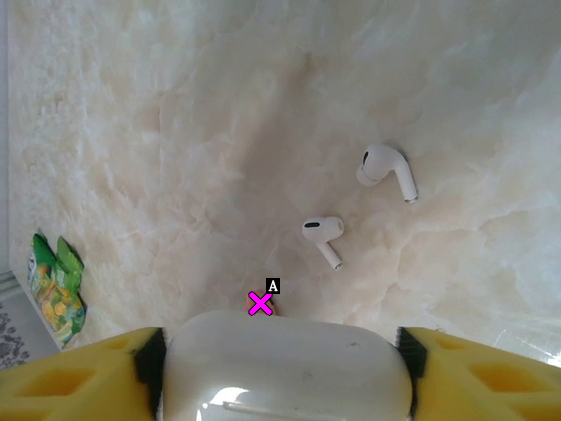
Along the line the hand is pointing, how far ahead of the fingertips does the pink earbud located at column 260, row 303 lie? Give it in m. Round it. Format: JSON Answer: {"estimate_m": 0.12}
